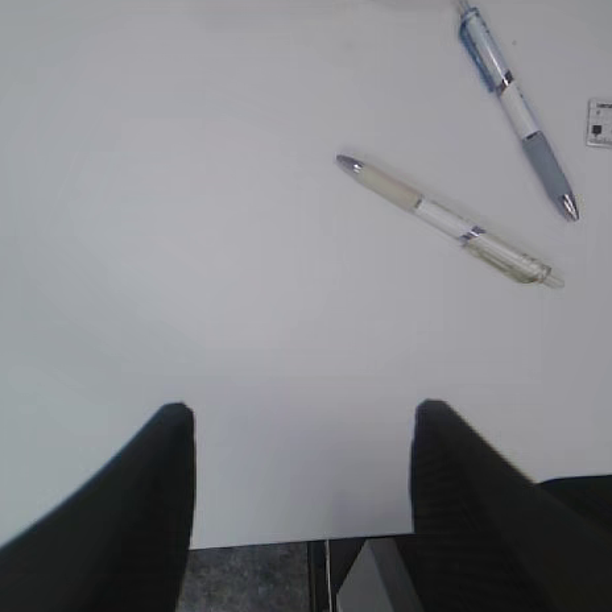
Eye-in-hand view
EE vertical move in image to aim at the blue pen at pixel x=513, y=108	up
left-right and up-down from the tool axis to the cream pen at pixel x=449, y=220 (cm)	right: 8.7 / down: 3.0
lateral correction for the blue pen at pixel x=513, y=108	right
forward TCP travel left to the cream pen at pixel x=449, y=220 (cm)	25.8
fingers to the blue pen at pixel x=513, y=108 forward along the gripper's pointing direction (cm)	29.0
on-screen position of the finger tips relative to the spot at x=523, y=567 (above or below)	above
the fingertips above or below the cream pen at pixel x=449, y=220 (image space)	below
